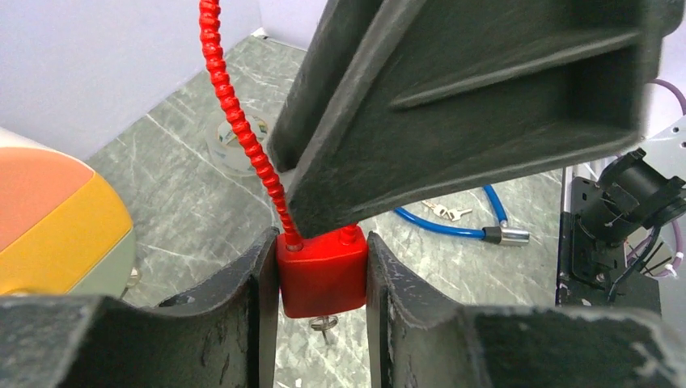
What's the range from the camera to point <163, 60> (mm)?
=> approx. 614 mm
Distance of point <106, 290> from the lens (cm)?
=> approx. 36.3 cm
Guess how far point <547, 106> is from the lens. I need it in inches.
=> approx. 3.3 in
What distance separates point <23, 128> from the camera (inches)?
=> approx. 17.7 in
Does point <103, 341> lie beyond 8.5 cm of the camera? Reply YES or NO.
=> NO
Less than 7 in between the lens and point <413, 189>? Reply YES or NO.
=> YES
